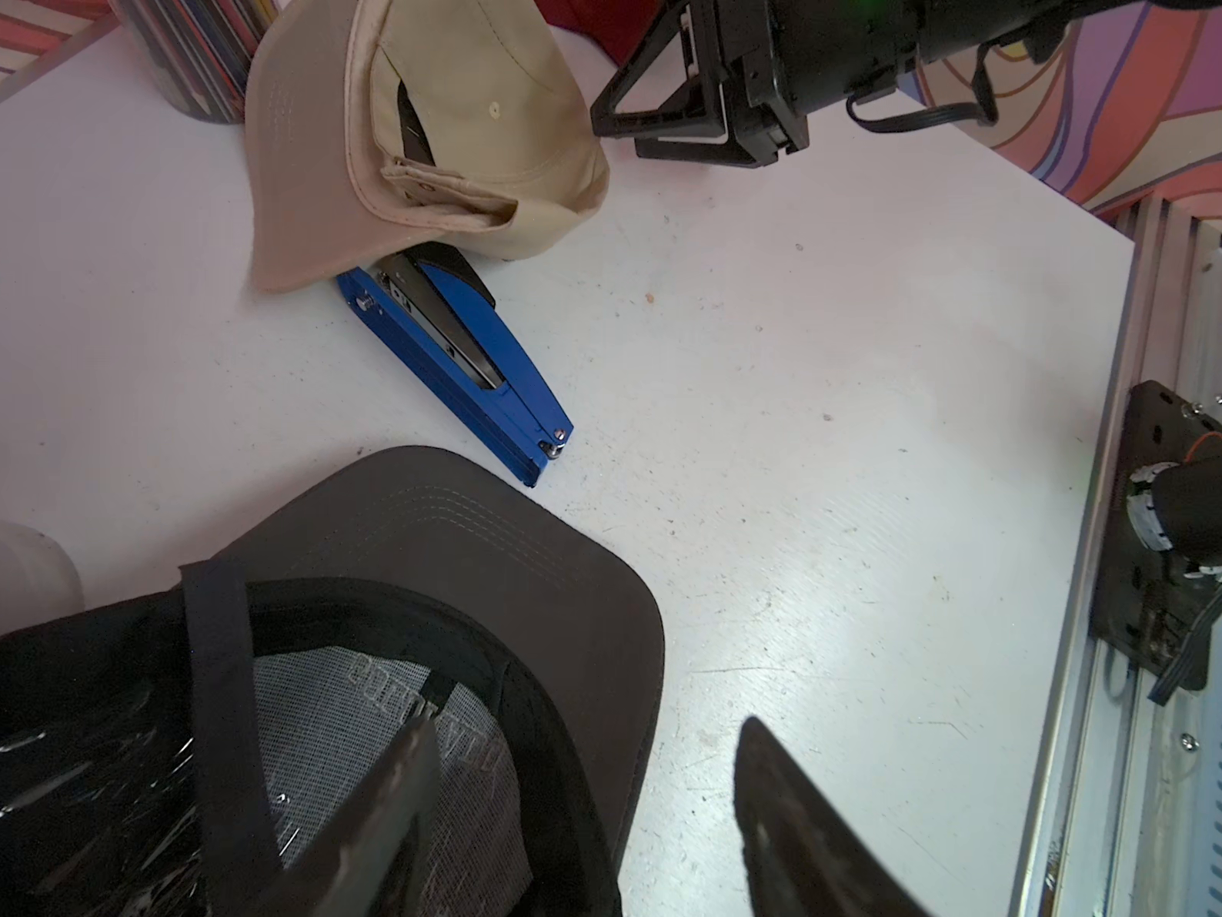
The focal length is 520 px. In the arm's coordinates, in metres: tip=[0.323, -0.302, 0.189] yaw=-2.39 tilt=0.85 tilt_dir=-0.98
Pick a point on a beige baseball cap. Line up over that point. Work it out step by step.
Beige baseball cap: pixel (349, 203)
Going straight down, the gripper lands at: (527, 702)
Error right in the picture ≈ -0.103 m
Error up in the picture ≈ 0.231 m
Picture right, in the arm's axes = (cos(yaw), sin(yaw)) = (cos(-2.39), sin(-2.39)) = (-0.731, -0.683)
Picture up, in the arm's axes = (-sin(yaw), cos(yaw)) = (0.683, -0.731)
Move = error right · picture right + error up · picture up = -0.103 · (-0.731, -0.683) + 0.231 · (0.683, -0.731) = (0.233, -0.099) m
Target = tip + move = (0.323, -0.302) + (0.233, -0.099) = (0.556, -0.401) m
Length of the move = √(0.233² + (-0.099)²) = 0.253 m
Lined up already (within 0.02 m)? 0.253 ≥ 0.02, so no
